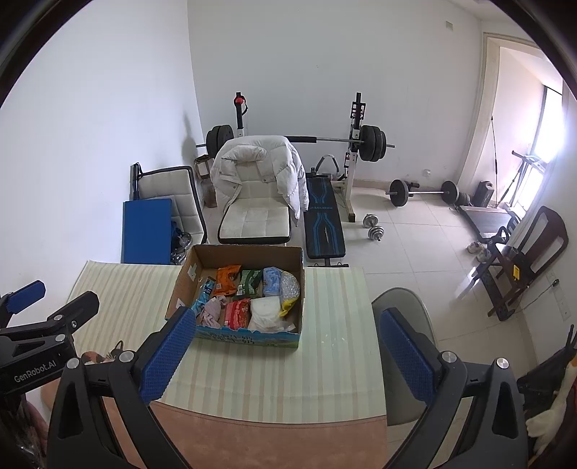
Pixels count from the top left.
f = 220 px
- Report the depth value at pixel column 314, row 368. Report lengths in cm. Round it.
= 49
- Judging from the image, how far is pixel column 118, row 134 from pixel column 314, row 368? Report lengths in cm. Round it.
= 138
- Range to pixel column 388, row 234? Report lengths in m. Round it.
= 1.83
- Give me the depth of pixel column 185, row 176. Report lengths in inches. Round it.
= 42
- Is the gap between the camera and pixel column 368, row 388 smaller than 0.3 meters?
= no
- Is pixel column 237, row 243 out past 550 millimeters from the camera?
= yes
